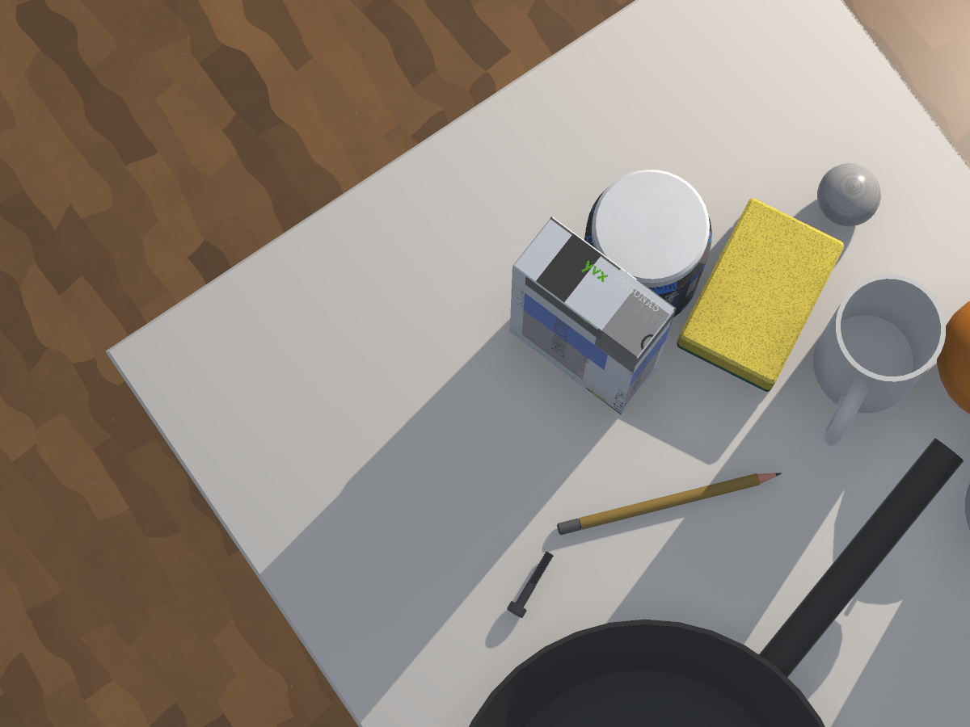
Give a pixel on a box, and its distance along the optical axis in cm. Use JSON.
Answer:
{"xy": [588, 315], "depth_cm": 139.4}

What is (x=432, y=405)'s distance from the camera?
5.122 ft

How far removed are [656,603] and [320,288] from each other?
29.0 centimetres

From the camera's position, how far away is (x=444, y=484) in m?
1.551

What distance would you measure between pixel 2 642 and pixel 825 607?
45.58 inches

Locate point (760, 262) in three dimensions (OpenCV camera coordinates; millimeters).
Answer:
(171, -63, 1549)

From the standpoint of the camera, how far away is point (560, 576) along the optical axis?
5.051 feet

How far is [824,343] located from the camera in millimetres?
1517

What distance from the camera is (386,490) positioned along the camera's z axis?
1550 mm

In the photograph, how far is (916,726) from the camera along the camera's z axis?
1521 millimetres

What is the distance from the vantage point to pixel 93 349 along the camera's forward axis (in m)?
2.476

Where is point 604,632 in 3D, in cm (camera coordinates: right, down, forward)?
(7.1, 16.1, 149.0)

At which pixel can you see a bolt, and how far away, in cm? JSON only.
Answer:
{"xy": [529, 587], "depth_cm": 152.9}

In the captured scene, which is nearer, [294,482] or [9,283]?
[294,482]

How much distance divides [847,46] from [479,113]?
0.242 m

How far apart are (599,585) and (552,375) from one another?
13.5cm

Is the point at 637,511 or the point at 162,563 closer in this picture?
the point at 637,511

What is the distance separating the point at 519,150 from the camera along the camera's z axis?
5.231ft
